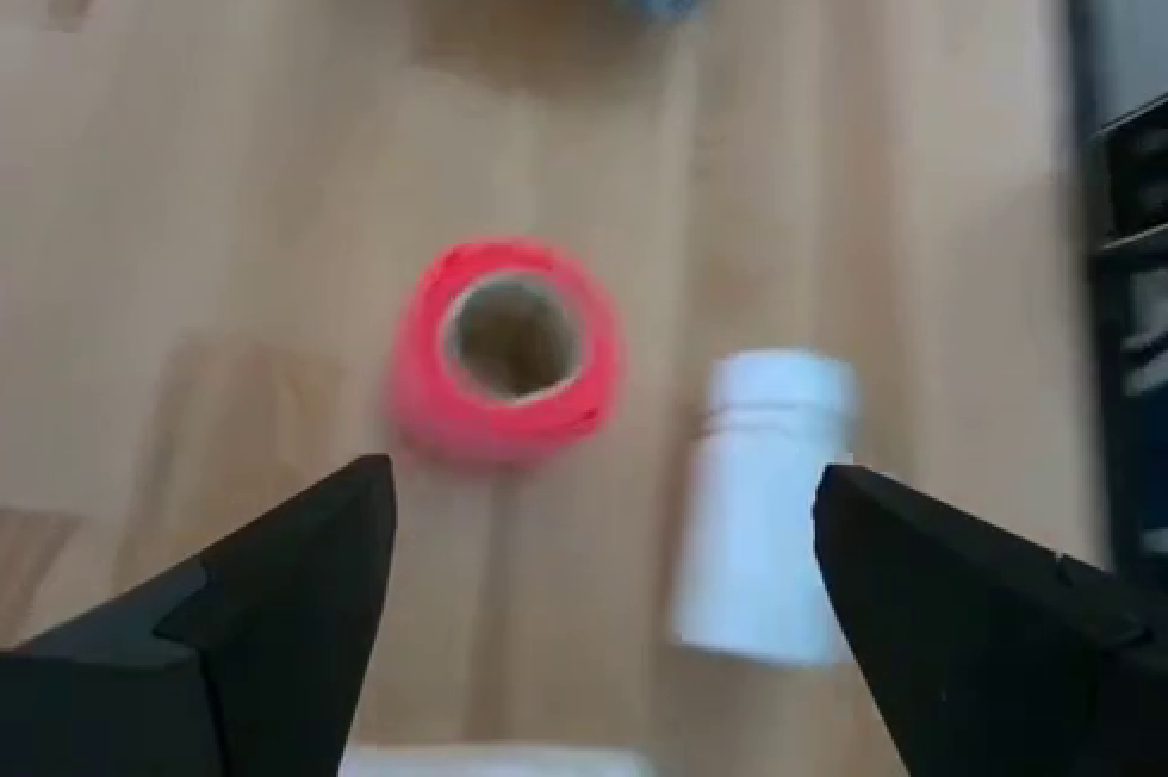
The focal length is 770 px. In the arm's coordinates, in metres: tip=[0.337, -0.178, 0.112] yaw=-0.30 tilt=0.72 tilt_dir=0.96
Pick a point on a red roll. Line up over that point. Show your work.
Red roll: at (506, 373)
Spot straight below the gripper: (474, 550)
Error right in the image ~ 0.003 m
Error up in the image ~ 0.042 m
Image right, in the arm's axes = (cos(yaw), sin(yaw)) = (cos(-0.30), sin(-0.30)) = (0.955, -0.296)
Image up, in the arm's axes = (-sin(yaw), cos(yaw)) = (0.296, 0.955)
Move = error right * image right + error up * image up = 0.003 * (0.955, -0.296) + 0.042 * (0.296, 0.955) = (0.015, 0.039) m
Target = tip + move = (0.337, -0.178) + (0.015, 0.039) = (0.352, -0.139) m
Distance to move = sqrt(0.015**2 + 0.039**2) = 0.042 m
Lined up before moving (within 0.02 m)? 0.042 >= 0.02, so no
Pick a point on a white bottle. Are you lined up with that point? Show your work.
White bottle: at (754, 613)
Spot straight below the gripper: (474, 550)
Error right in the image ~ 0.059 m
Error up in the image ~ -0.016 m
Image right, in the arm's axes = (cos(yaw), sin(yaw)) = (cos(-0.30), sin(-0.30)) = (0.955, -0.296)
Image up, in the arm's axes = (-sin(yaw), cos(yaw)) = (0.296, 0.955)
Move = error right * image right + error up * image up = 0.059 * (0.955, -0.296) + (-0.016) * (0.296, 0.955) = (0.052, -0.033) m
Target = tip + move = (0.337, -0.178) + (0.052, -0.033) = (0.389, -0.211) m
Distance to move = sqrt(0.052**2 + (-0.033)**2) = 0.062 m
Lined up (within 0.02 m)? 0.062 >= 0.02, so no
